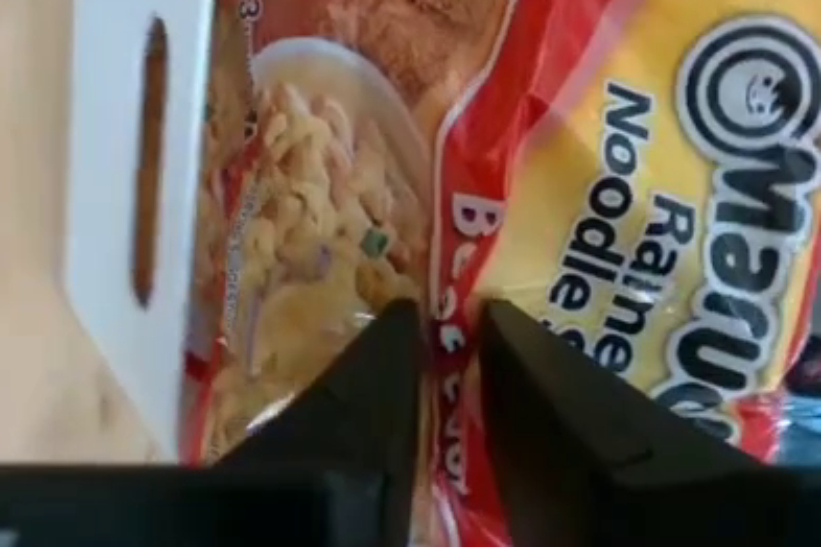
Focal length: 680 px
Input: hmm, the Maruchan packet at (548, 193)... left of my hand or right?
Output: Relative to the end effector, the Maruchan packet at (548, 193) falls on the right.
Input: Up-down offset from the TCP line to the Maruchan packet at (548, 193), per the wrist camera?
Output: From the hand camera's perspective, the Maruchan packet at (548, 193) is offset from the gripper centerline by 2.3 centimeters up.
